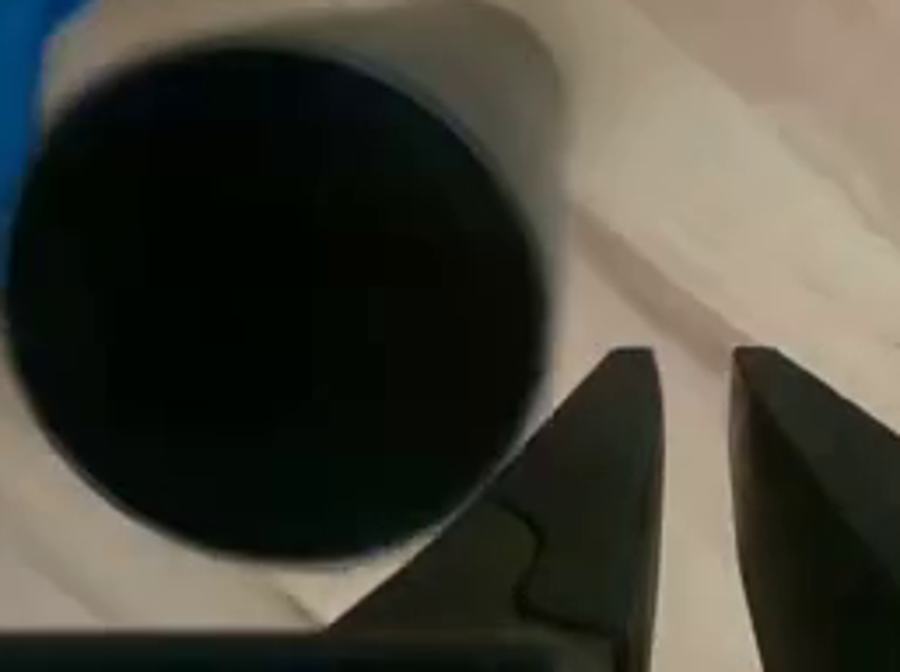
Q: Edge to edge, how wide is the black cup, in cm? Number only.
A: 7.4
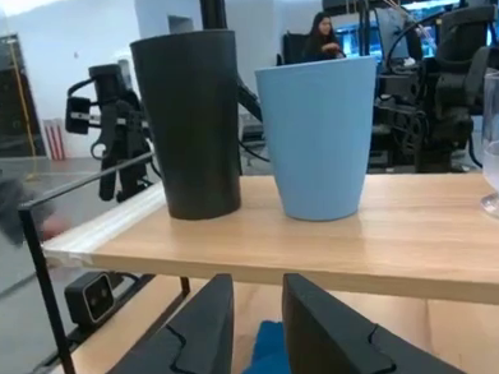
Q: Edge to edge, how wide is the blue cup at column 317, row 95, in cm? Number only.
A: 6.6
